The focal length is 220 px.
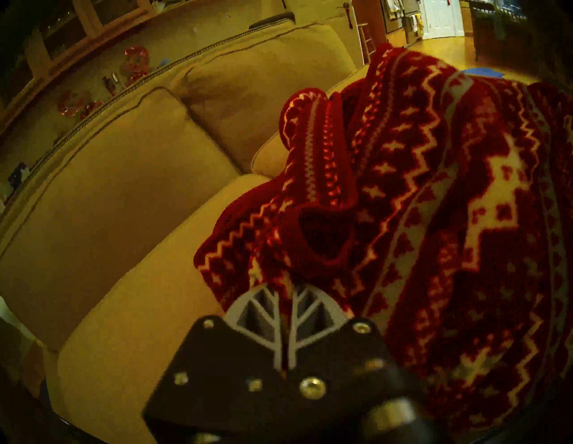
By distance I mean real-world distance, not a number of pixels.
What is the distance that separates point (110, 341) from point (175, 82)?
1.895 ft

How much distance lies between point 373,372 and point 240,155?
570 millimetres

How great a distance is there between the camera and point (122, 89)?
1.388 meters

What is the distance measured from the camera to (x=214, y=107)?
0.513 metres

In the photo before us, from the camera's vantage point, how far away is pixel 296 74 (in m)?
0.572

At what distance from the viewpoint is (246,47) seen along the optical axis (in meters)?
0.547

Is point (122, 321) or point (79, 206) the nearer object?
point (122, 321)

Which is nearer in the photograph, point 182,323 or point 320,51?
point 182,323

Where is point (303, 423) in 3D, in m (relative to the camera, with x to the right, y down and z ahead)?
(0.004, 0.047, 0.043)

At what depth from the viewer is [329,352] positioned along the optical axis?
6.4cm

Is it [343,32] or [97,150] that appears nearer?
[97,150]

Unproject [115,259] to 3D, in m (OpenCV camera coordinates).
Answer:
(-0.331, 0.071, 0.379)

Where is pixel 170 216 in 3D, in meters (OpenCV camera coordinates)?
(-0.235, -0.012, 0.425)

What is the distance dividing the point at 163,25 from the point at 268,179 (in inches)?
81.12

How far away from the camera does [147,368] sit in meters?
0.223

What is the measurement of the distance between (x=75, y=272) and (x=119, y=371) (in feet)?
0.791

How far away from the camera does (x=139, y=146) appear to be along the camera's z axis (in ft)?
1.332

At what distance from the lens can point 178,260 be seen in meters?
0.326

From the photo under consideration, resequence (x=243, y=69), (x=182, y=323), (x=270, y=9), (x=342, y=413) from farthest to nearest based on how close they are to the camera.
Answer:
(x=270, y=9) → (x=243, y=69) → (x=182, y=323) → (x=342, y=413)

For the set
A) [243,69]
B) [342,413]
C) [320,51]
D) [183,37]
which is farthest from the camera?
[183,37]

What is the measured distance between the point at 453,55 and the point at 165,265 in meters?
4.118

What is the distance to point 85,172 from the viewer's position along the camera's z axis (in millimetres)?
360

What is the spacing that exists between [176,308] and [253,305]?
228 mm
